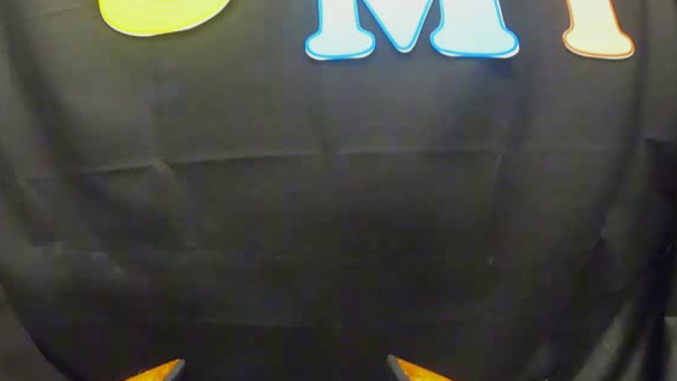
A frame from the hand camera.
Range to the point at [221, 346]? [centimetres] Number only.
79

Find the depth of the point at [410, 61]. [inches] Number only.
24

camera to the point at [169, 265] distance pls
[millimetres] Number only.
722

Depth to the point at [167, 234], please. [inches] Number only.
28

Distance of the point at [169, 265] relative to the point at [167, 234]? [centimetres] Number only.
8

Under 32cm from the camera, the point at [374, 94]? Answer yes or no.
no

